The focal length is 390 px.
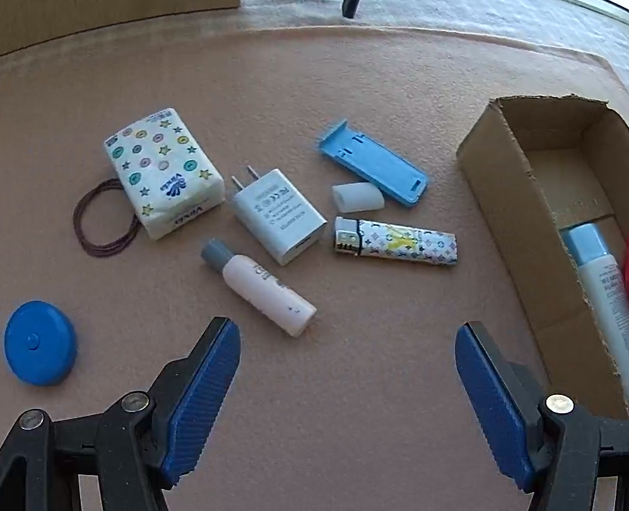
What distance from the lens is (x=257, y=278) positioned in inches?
8.17

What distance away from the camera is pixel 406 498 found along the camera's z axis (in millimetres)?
187

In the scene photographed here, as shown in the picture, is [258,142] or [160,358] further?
[258,142]

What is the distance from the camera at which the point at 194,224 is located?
234 mm

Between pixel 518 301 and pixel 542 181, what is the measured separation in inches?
4.50

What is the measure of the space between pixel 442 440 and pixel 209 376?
167 mm

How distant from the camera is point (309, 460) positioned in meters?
0.191

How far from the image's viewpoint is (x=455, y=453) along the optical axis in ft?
0.655

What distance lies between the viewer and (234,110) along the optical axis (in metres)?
0.272

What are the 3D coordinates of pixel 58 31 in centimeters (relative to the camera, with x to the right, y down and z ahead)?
(-26.4, -21.3, 27.8)

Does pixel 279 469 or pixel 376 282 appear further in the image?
pixel 376 282

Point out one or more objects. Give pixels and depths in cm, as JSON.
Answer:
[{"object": "small white bottle", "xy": [260, 287], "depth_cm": 20.6}, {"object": "blue round case", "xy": [40, 344], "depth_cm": 17.7}, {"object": "charger", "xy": [277, 216], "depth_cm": 21.9}]

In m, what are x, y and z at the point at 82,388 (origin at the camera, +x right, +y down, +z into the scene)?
(-0.134, 0.079, 0.185)

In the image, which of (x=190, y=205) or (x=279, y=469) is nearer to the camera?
(x=279, y=469)

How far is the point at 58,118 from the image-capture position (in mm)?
249

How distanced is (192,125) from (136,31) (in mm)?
147

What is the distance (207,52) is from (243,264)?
0.203 m

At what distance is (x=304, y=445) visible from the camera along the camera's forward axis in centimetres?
19.4
